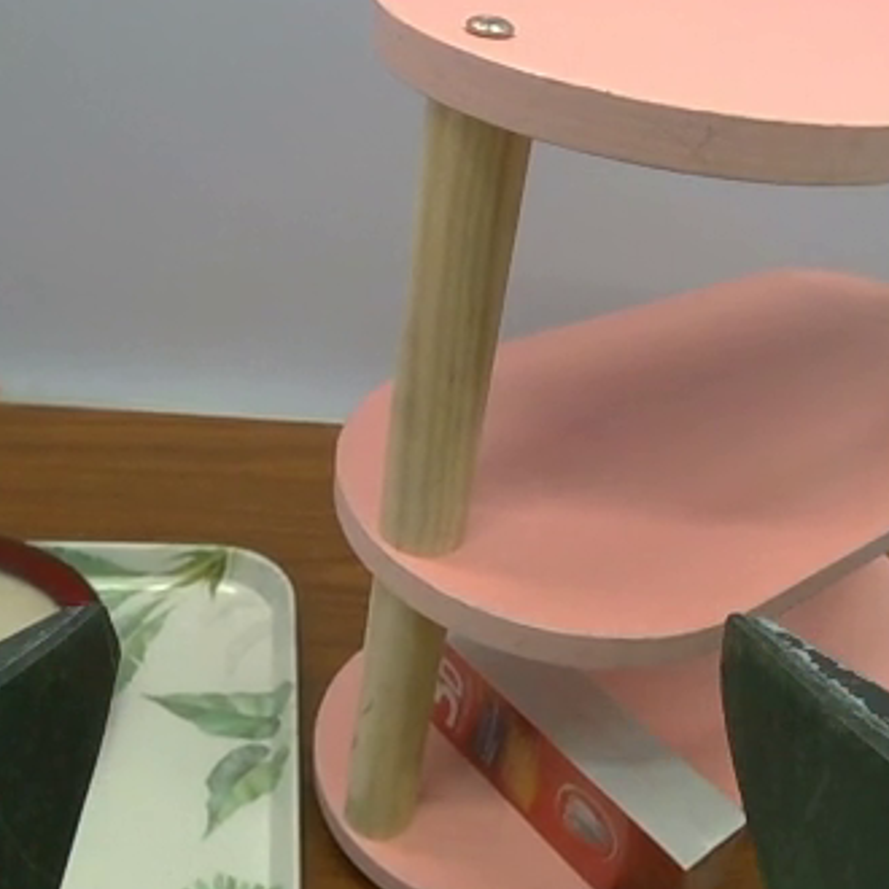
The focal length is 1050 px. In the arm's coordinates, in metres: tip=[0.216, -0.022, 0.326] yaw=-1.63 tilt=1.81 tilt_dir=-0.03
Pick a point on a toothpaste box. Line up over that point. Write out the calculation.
Toothpaste box: pixel (602, 790)
Where the gripper would land: below the image
Offset right in the image ≈ 0.094 m
Offset up in the image ≈ 0.163 m
Image right, in the arm's axes = (cos(yaw), sin(yaw)) = (cos(-1.63), sin(-1.63)) = (-0.059, -0.998)
Image up, in the arm's axes = (-sin(yaw), cos(yaw)) = (0.998, -0.059)
Move = offset right · image right + offset up · image up = 0.094 · (-0.059, -0.998) + 0.163 · (0.998, -0.059) = (0.157, -0.103) m
New position = tip + move = (0.216, -0.022) + (0.157, -0.103) = (0.373, -0.125) m
Length of the move = √(0.157² + (-0.103)²) = 0.188 m
Lined up already (within 0.02 m)? 0.188 ≥ 0.02, so no
